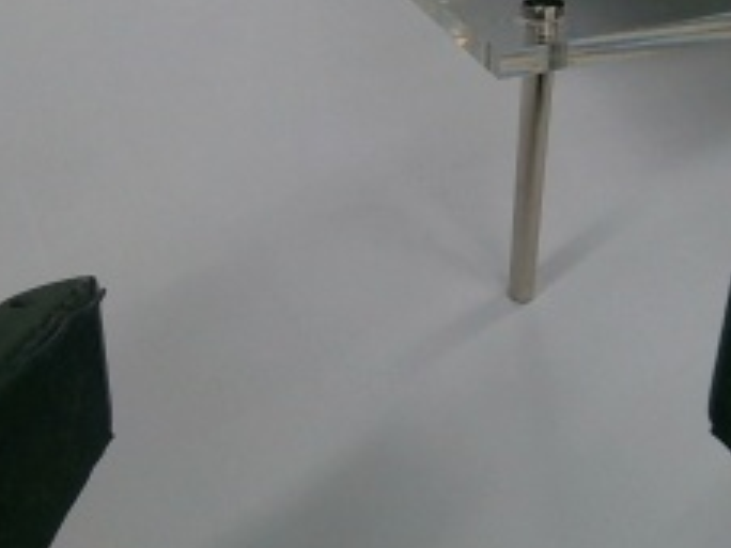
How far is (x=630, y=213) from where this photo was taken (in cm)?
18.6

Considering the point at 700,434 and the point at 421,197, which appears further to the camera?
the point at 421,197

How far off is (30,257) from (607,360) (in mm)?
150

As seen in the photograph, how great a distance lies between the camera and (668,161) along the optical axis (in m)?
0.197

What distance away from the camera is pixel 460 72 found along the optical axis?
0.745 feet

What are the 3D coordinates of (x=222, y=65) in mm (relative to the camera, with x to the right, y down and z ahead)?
(-50, -72, 237)

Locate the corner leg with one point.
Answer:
(524,171)

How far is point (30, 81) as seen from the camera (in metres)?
0.239

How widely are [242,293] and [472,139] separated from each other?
0.274ft

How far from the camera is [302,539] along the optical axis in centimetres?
13.6

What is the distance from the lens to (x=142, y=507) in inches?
5.56

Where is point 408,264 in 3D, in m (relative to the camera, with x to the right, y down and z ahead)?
(0.011, -0.003, 0.178)

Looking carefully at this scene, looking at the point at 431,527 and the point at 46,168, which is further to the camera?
the point at 46,168

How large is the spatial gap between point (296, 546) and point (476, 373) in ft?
0.177

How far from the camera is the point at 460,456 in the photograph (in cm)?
14.5

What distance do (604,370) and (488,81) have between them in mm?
107

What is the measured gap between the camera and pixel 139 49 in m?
0.247

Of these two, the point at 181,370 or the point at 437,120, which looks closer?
the point at 181,370
